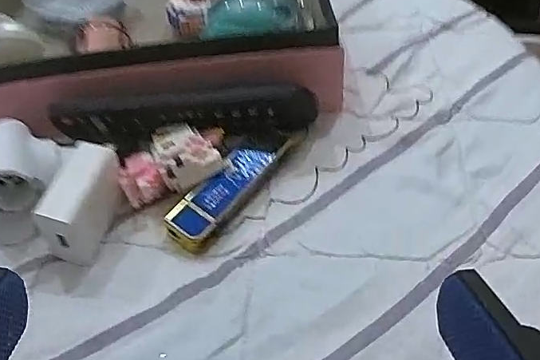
> If the camera wanted to lean toward the white charger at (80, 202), which way would it lean, right or left?
left
> Is the white charger more or less of a hazard to an arm working on the left side of the view than to one on the right?
more
